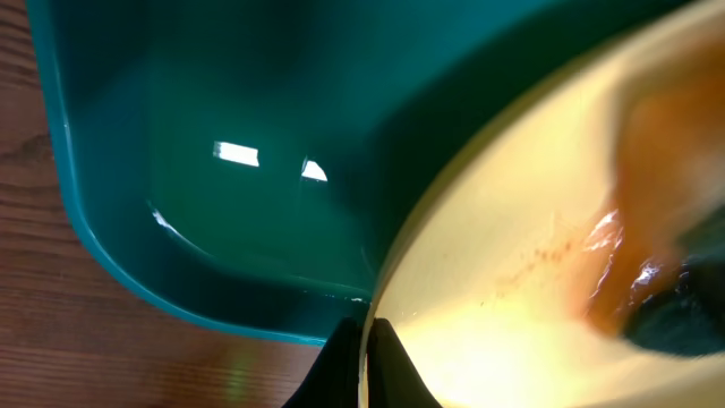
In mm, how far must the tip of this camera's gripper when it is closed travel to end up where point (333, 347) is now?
21

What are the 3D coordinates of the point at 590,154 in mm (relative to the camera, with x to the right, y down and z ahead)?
(57, -13, 92)

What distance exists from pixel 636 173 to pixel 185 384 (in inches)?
7.82

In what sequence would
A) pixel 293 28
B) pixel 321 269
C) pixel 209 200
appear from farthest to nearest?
pixel 321 269, pixel 209 200, pixel 293 28

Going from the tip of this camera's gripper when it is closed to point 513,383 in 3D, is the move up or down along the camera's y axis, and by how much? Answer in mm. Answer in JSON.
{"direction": "down", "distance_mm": 32}

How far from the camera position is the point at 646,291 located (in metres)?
0.109

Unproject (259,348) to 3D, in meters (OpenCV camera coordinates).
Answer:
(-0.045, 0.062, 0.159)

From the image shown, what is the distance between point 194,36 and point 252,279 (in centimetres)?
7.8

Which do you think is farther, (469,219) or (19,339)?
(19,339)

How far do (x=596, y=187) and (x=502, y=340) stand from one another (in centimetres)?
5.8

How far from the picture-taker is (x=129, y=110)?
0.084 metres

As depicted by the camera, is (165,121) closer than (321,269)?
Yes

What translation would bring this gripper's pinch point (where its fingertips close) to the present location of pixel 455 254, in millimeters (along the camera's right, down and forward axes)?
(27, -20, 9)

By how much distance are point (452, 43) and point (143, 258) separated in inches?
3.95

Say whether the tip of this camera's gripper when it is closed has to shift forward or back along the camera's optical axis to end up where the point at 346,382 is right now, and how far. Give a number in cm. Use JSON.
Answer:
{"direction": "back", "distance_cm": 3.3}

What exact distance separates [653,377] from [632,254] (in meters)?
0.071

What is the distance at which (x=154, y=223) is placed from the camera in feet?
0.353

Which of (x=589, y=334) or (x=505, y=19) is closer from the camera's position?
(x=505, y=19)

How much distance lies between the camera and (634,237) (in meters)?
0.104

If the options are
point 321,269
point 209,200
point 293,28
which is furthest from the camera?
point 321,269

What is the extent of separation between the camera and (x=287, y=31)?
82 millimetres

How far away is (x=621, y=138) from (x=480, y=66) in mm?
39

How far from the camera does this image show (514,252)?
106 millimetres

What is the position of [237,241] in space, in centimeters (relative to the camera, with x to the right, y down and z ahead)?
(-4.1, 1.2, 11.9)

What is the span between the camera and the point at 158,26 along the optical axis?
3.03 inches

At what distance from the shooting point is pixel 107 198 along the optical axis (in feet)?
0.295

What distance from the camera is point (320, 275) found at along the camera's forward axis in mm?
131
